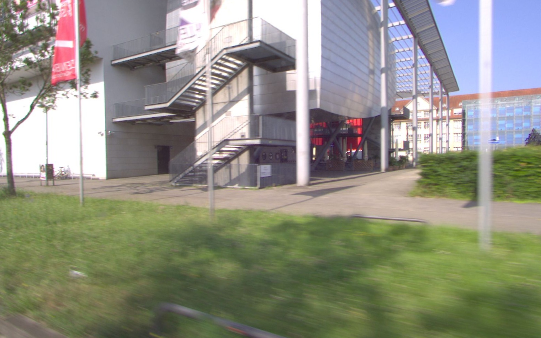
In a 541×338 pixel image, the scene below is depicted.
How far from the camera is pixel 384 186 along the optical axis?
611 inches

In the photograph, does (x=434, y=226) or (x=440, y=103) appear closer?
(x=434, y=226)

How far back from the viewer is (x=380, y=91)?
30.8 metres

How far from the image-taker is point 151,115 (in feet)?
73.8

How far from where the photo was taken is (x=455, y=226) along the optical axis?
6102mm

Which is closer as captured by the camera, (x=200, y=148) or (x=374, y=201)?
(x=374, y=201)

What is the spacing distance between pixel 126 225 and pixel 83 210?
2351 millimetres

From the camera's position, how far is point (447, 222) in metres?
7.26

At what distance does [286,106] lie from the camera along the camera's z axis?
2083 cm

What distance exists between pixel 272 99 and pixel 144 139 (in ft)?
38.9

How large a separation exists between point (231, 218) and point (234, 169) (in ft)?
34.8

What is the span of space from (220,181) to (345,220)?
12.7 m

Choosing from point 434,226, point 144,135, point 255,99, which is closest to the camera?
point 434,226

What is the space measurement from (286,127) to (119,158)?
14.6m

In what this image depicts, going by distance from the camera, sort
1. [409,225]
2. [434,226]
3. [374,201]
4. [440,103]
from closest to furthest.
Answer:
[434,226] < [409,225] < [374,201] < [440,103]

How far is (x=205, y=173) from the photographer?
19.0 metres

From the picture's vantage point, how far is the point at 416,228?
621cm

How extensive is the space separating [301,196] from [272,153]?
3149 centimetres

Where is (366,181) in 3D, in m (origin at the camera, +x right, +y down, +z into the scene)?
(5.13, 0.67, 18.10)

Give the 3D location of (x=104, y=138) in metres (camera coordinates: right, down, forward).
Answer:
(-11.96, -2.09, 24.37)

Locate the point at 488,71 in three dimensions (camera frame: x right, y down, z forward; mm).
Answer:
(3026, -1302, 4662)

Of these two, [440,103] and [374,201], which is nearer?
[374,201]

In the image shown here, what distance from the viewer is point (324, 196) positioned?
40.7ft
